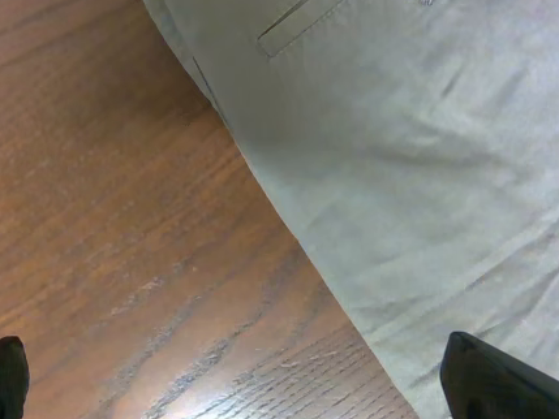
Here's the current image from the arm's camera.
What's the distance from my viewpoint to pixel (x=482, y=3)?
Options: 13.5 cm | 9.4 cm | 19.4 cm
19.4 cm
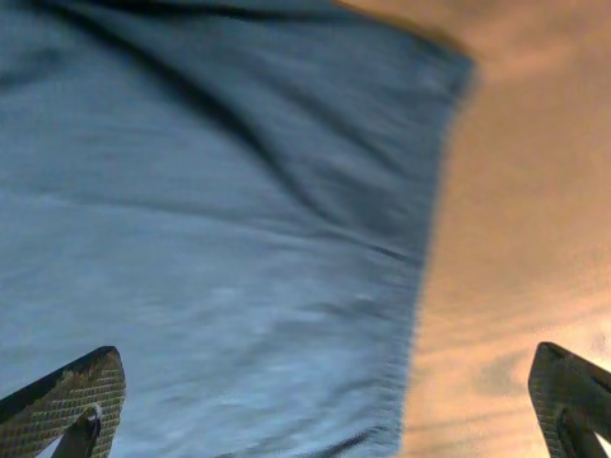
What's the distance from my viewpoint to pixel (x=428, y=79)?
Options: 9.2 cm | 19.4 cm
19.4 cm
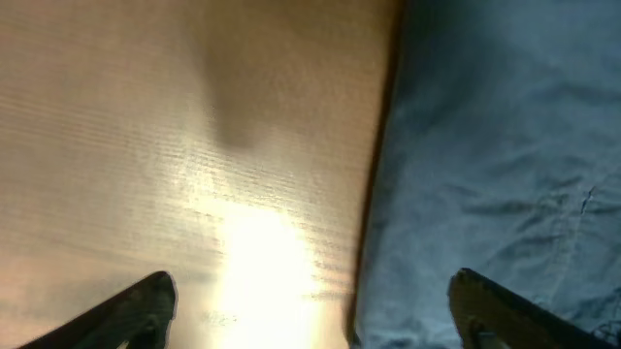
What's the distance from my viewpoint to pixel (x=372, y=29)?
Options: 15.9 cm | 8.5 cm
15.9 cm
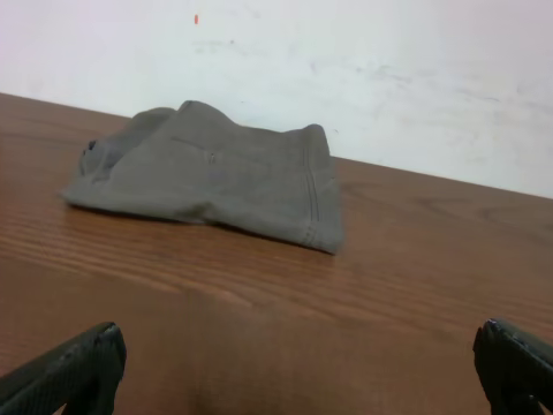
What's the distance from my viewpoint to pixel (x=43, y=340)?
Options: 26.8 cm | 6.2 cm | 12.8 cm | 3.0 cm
26.8 cm
